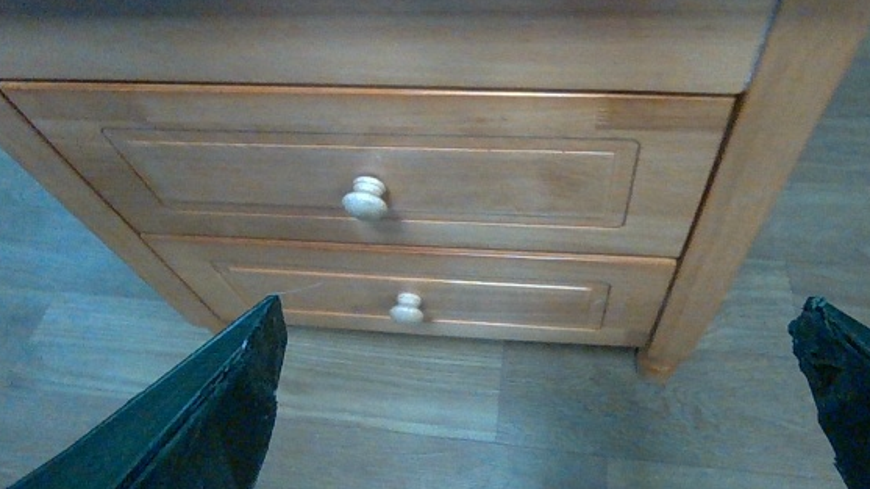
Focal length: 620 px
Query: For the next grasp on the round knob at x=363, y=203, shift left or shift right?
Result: Left
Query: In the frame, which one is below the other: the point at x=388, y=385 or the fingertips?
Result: The point at x=388, y=385
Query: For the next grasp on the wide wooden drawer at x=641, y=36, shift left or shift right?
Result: Right
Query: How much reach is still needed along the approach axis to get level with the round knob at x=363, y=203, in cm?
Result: 20.0 cm
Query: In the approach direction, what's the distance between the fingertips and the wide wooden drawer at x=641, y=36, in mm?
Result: 163 mm
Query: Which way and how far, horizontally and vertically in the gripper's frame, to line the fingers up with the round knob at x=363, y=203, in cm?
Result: 6.9 cm left / 10.9 cm down
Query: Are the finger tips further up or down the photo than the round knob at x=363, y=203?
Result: Down
